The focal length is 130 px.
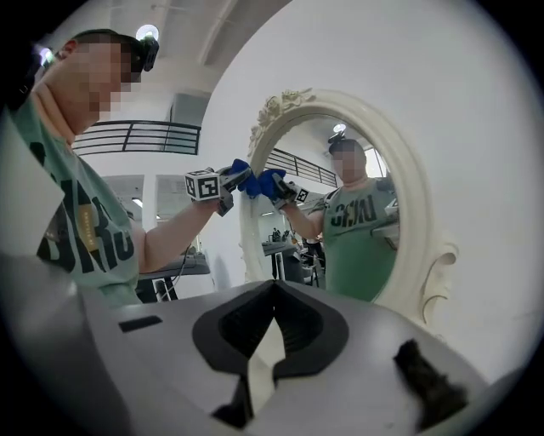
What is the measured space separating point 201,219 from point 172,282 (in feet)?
1.825

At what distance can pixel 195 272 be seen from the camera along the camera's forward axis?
0.686 meters

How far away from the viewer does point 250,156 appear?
1.417 feet

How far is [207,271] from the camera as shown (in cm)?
76.1

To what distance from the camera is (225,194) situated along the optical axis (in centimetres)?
35.9

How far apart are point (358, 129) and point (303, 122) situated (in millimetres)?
197

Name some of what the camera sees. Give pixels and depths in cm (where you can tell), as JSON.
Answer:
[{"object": "cloth", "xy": [256, 181], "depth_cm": 43.2}, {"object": "mirror", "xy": [348, 205]}]

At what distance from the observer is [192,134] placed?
2.325 metres

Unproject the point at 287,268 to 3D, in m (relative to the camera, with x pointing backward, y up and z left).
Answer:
(-1.095, -0.469, -0.125)

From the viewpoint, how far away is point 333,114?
0.671 ft

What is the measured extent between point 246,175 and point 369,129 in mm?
345

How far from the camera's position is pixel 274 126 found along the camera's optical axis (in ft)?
1.122

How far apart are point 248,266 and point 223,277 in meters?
0.640

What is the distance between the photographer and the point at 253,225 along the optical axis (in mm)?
505

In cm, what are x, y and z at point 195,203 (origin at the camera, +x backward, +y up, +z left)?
(-33.1, 3.7, 22.4)

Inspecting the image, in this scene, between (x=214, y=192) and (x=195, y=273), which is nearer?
(x=214, y=192)

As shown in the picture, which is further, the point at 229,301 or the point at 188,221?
the point at 188,221

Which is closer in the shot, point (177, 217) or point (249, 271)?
point (177, 217)
